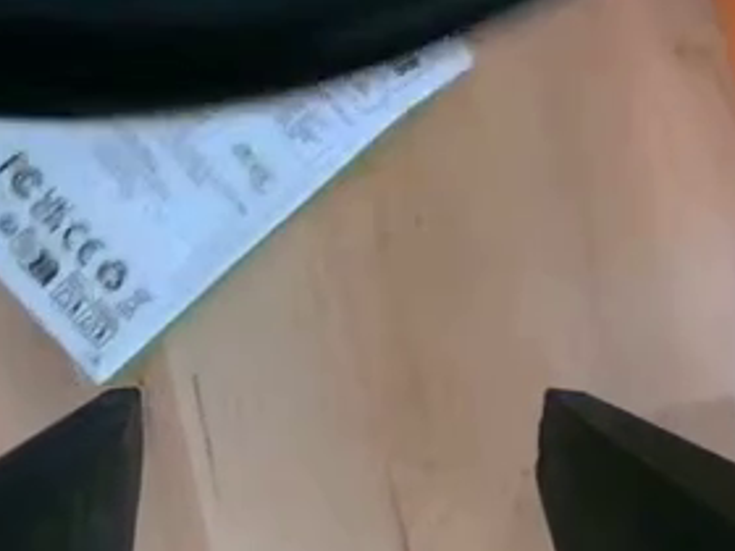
is the camera less than 30 centimetres away from the spot at pixel 137,124
Yes
Out of the spot at pixel 723,502 and the spot at pixel 610,389, which one is the farther away?
The spot at pixel 610,389
Tell me the distance from the viewpoint to the spot at pixel 612,455. In centimetres, please.
9.0 centimetres
What's the camera depth reading for the spot at pixel 368,379 (centimetres)?
20.7 centimetres
distance camera the spot at pixel 416,114
In centimetres, please.
21.3 centimetres
So how far away from us is the spot at pixel 513,195 in this picture (centimetres)?
21.6 centimetres
